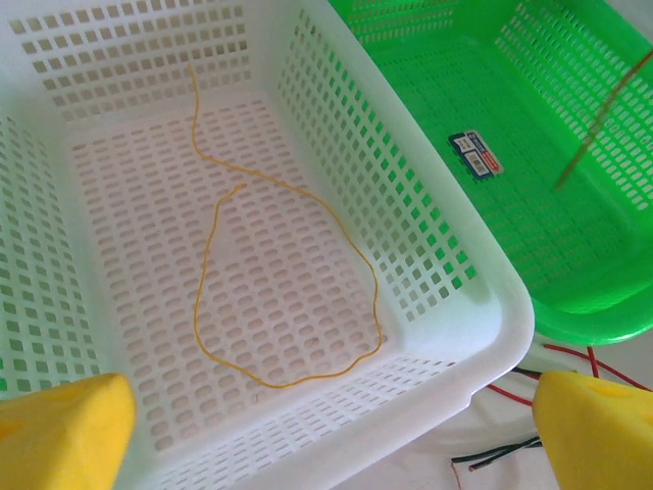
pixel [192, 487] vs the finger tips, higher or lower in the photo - lower
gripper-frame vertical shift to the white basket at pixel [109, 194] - down: 0.030 m
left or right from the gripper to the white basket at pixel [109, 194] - left
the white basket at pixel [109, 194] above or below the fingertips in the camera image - above
